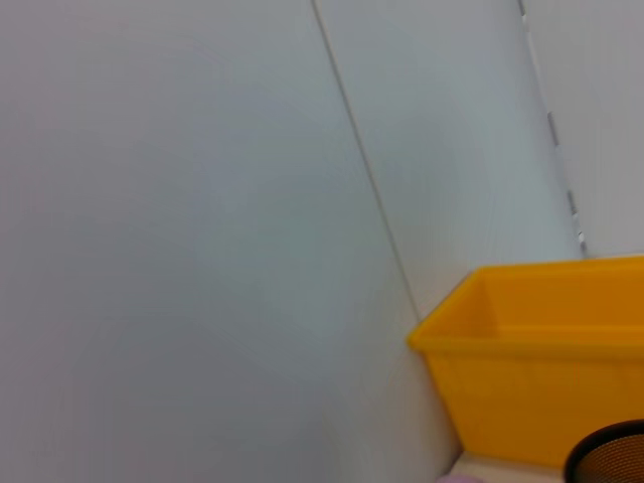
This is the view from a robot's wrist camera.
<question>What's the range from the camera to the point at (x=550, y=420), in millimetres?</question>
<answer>Approximately 448 millimetres.</answer>
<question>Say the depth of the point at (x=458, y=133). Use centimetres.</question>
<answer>Approximately 59.6 centimetres.</answer>
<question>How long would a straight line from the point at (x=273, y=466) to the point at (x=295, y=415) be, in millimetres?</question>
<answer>Approximately 34 millimetres.</answer>
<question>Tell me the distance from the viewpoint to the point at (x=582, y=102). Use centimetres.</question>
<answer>Approximately 75.0 centimetres.</answer>
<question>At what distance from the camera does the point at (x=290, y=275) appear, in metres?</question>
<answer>Approximately 0.400 metres.</answer>
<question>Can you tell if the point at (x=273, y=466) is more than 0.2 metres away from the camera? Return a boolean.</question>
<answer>True</answer>
